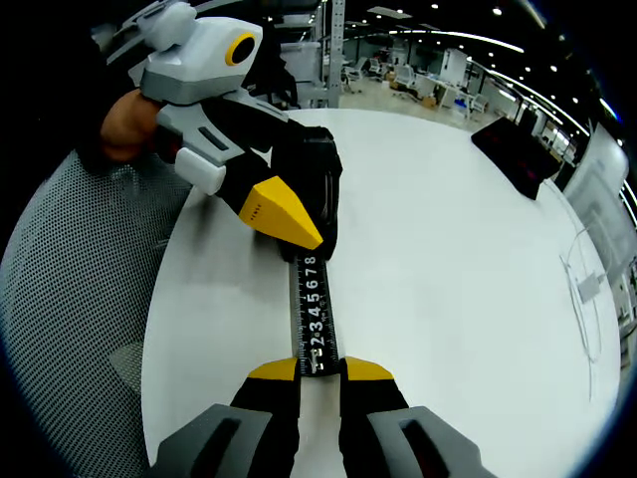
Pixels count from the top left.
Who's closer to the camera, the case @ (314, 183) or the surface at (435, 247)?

the case @ (314, 183)

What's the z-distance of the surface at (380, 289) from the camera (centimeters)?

15.6 cm

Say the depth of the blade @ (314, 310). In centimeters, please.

13.7 cm

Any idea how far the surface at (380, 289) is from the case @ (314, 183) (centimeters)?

9.2 cm

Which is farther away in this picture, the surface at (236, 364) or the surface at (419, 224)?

the surface at (419, 224)

